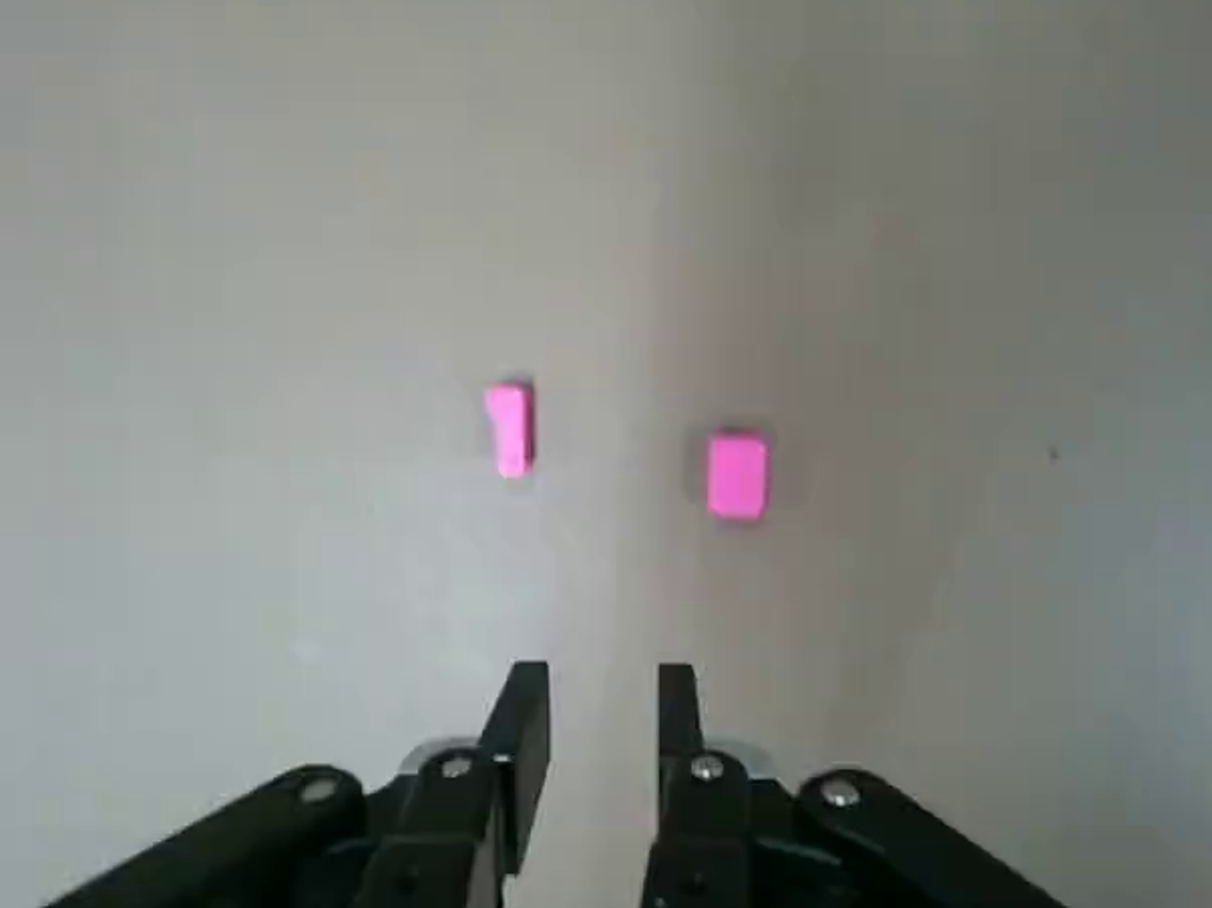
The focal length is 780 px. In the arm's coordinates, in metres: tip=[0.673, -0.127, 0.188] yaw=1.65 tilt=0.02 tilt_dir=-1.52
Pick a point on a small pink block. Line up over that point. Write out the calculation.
Small pink block: pixel (738, 455)
Going straight down, the gripper lands at: (643, 511)
Error right in the image: about 0.040 m
Error up in the image: about 0.027 m
Image right, in the arm's axes = (cos(yaw), sin(yaw)) = (cos(1.65), sin(1.65)) = (-0.079, 0.997)
Image up, in the arm's axes = (-sin(yaw), cos(yaw)) = (-0.997, -0.079)
Move = error right * image right + error up * image up = 0.040 * (-0.079, 0.997) + 0.027 * (-0.997, -0.079) = (-0.030, 0.038) m
Goal = tip + move = (0.673, -0.127) + (-0.030, 0.038) = (0.643, -0.089) m
Length of the move = sqrt((-0.030)^2 + 0.038^2) = 0.048 m
Lined up before the move (within 0.02 m)? 0.048 >= 0.02, so no
